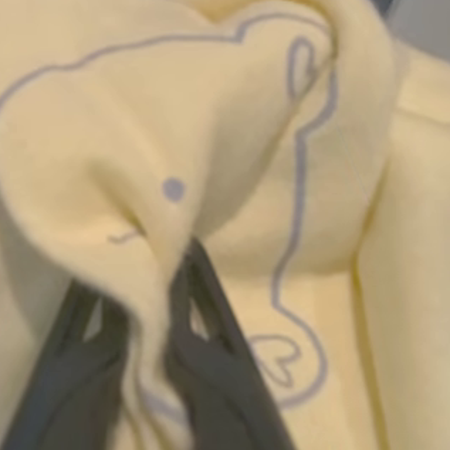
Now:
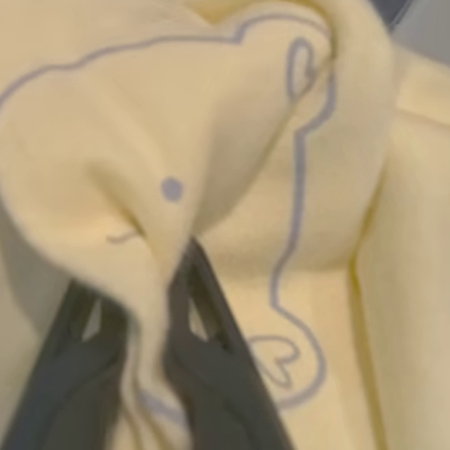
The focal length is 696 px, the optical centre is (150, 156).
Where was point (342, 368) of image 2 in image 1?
moved
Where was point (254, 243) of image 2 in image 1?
moved
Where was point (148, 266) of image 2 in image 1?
moved
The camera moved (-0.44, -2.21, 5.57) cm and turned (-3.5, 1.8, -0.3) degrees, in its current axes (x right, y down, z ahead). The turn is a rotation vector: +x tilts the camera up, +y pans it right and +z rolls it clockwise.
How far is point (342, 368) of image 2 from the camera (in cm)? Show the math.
In image 1: it moved, so can't triangulate
Depth: about 9.1 cm
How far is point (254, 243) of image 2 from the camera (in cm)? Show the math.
In image 1: it moved, so can't triangulate
Depth: about 9.2 cm
